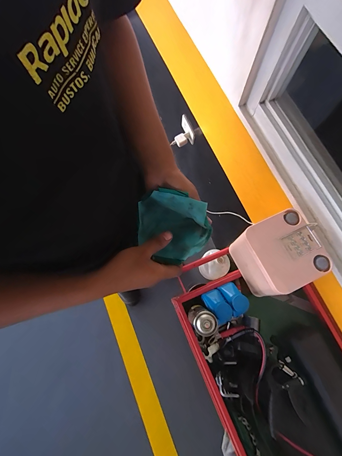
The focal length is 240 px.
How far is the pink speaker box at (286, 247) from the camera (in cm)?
56.7
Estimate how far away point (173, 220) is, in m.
0.383
